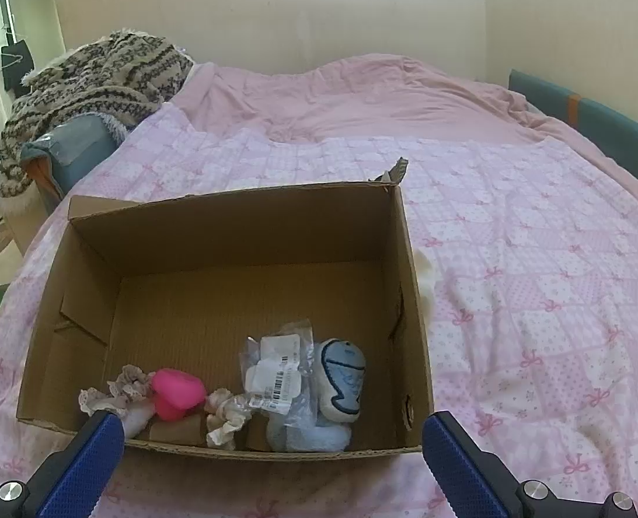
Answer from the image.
### Estimate the camera's range to the bright pink soft toy seen at (176, 390). Reply in plain English.
Measured from the camera, the bright pink soft toy seen at (176, 390) is 0.243 m away.

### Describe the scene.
An open container with several small items inside sits on a bed with pink covers. A dark and cream patterned blanket is piled at the back left. Two blue gripper pads show at the bottom of the view.

### how far is the pink patterned quilt seen at (540, 317) from the bright pink soft toy seen at (176, 390) in real life
Reply in plain English.
A straight line from the bright pink soft toy seen at (176, 390) to the pink patterned quilt seen at (540, 317) would be 0.379 m long.

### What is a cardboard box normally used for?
Storing or carrying things.

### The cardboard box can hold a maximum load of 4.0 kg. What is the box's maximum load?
The box's maximum load is 4.0 kg.

### Tell me the depth offset from the cream scrunchie seen at (227, 413) to the pink patterned quilt seen at (540, 317). Reply in plain English.
The pink patterned quilt seen at (540, 317) is more remote from the camera than the cream scrunchie seen at (227, 413) by 0.118 m.

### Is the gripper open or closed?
The gripper is open.

